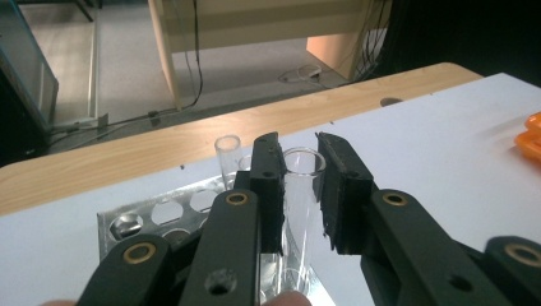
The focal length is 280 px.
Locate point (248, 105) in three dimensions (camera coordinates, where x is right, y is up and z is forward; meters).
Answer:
(-0.131, 0.284, 1.642)

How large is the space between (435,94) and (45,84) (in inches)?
68.61

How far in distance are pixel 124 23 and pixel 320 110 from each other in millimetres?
2990

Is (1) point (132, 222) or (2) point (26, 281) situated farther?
(2) point (26, 281)

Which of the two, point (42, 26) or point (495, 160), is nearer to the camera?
point (495, 160)

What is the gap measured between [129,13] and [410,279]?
11.947 feet

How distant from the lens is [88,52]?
7.109ft

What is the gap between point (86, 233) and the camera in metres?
0.237

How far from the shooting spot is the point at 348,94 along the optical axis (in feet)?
1.550

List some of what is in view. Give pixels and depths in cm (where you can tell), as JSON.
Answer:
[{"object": "metal rack", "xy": [129, 221], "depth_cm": 16.4}, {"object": "clear glass test tube", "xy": [300, 191]}]

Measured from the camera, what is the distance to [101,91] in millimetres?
1737

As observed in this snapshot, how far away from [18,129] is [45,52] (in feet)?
4.587

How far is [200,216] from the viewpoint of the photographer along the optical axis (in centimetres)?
16.9

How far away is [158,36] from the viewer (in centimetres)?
147.9

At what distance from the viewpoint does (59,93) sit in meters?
1.679

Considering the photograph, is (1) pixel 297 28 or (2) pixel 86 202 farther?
(1) pixel 297 28

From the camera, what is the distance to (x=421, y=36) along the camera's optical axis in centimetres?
127.6

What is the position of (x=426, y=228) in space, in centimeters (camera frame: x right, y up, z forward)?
(3.5, -1.7, 6.1)
